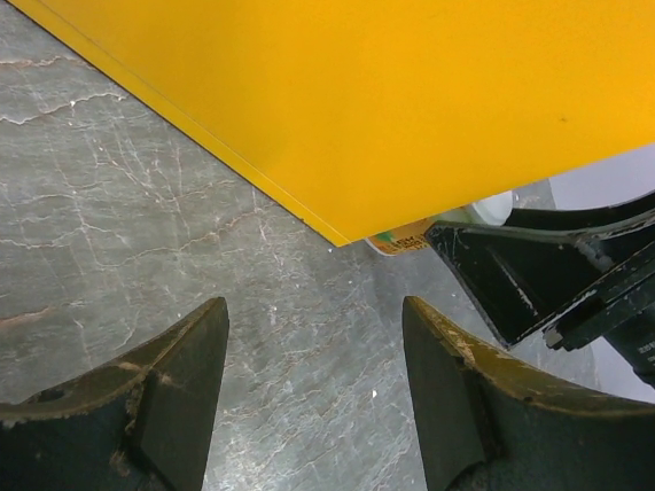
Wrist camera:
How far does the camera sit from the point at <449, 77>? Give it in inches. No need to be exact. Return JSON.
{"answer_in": 7}
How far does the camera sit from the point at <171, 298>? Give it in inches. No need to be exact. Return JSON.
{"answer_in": 8}
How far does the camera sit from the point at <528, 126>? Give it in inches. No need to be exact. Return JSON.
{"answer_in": 7}
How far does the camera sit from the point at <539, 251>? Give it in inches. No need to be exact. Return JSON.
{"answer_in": 9}
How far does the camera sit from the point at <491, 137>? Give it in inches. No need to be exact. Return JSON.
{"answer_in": 8}
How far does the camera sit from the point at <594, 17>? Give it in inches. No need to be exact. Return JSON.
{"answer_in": 6}
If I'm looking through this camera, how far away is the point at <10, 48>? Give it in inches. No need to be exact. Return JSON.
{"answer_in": 7}
